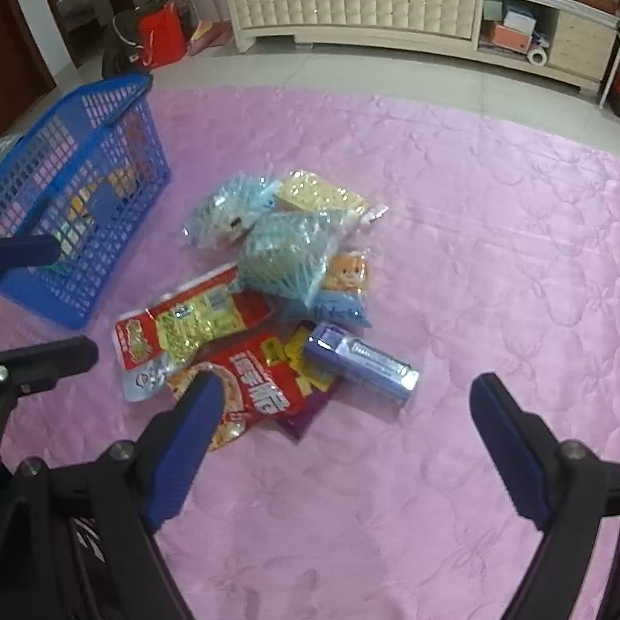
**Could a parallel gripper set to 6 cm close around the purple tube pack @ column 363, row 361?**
Yes

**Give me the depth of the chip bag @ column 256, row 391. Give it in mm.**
218 mm

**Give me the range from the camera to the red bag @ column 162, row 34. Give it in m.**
1.35 m

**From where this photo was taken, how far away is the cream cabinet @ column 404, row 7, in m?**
1.11 m

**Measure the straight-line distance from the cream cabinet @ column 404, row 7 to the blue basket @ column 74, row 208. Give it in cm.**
141 cm

